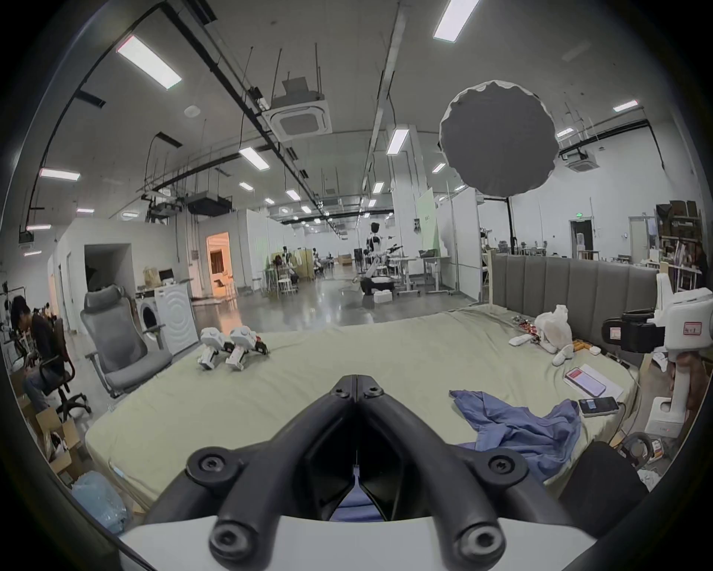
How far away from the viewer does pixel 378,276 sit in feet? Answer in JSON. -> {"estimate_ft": 15.7}
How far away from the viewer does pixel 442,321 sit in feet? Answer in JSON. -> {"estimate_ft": 3.8}
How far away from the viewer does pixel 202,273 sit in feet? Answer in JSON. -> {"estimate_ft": 21.0}
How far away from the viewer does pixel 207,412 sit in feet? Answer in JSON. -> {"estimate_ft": 1.6}
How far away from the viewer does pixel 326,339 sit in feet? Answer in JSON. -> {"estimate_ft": 3.6}
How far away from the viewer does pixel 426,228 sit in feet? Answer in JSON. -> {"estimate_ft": 14.4}
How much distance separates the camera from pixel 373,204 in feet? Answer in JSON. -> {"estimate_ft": 24.7}
